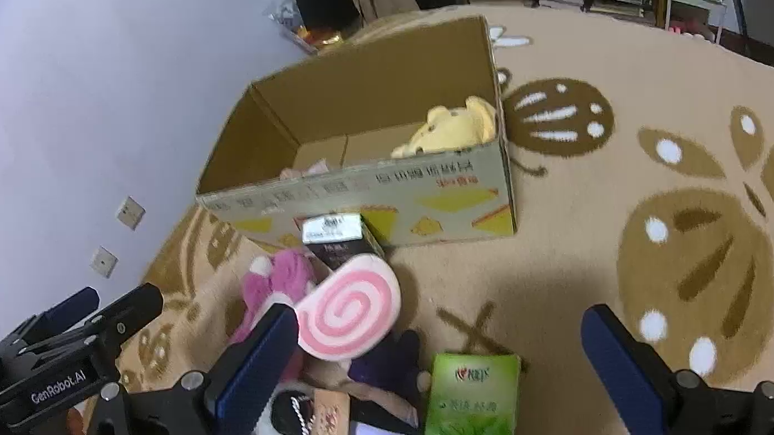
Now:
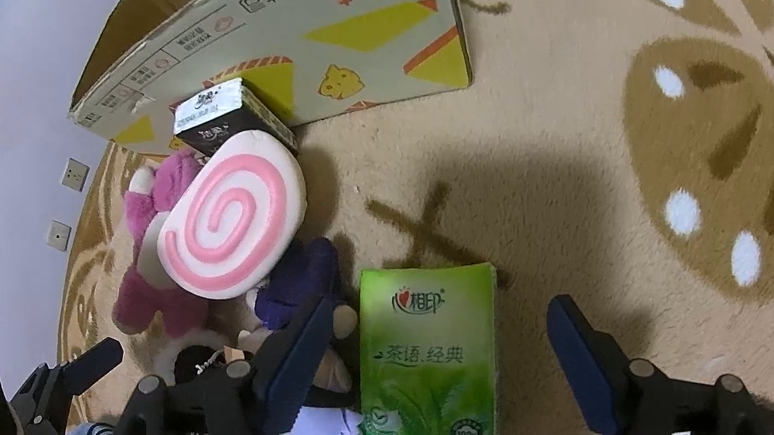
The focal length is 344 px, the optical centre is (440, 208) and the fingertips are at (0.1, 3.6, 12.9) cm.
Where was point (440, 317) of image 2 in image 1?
[484, 384]
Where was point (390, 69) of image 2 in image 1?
[462, 223]
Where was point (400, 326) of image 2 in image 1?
[458, 388]
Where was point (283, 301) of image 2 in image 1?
[377, 367]
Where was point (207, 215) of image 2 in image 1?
[334, 305]
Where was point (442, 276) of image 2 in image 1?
[487, 360]
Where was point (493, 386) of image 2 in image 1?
[513, 430]
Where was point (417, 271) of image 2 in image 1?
[471, 356]
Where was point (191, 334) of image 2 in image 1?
[290, 382]
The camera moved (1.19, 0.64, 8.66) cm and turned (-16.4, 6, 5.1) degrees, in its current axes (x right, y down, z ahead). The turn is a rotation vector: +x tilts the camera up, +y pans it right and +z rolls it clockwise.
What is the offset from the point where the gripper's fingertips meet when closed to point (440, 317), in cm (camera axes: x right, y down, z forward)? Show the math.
Same point in image 1: (484, 384)
Lens distortion: too large to triangulate
Depth by eye ≈ 11.9 cm
Right of the camera = (x - centre x) × depth / focal length = (440 - 440) × 11.9 / 344 = 0.0 cm
Down from the camera = (y - centre y) × depth / focal length = (317 - 208) × 11.9 / 344 = 3.8 cm
Offset = (right, down, depth) - fingertips = (0.0, 3.8, 11.9) - (0.1, 3.6, 12.9) = (-0.1, 0.2, -1.0) cm
Between the fingers? yes
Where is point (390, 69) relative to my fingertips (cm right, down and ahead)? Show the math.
Same point in image 1: (462, 223)
Lens distortion: too large to triangulate
Depth by eye ≈ 15.3 cm
Right of the camera ≈ -2.4 cm
Down from the camera ≈ -6.6 cm
Offset = (right, down, depth) - fingertips = (-2.4, -6.6, 15.3) - (0.1, 3.6, 12.9) = (-2.5, -10.2, 2.4) cm
Between the fingers? no
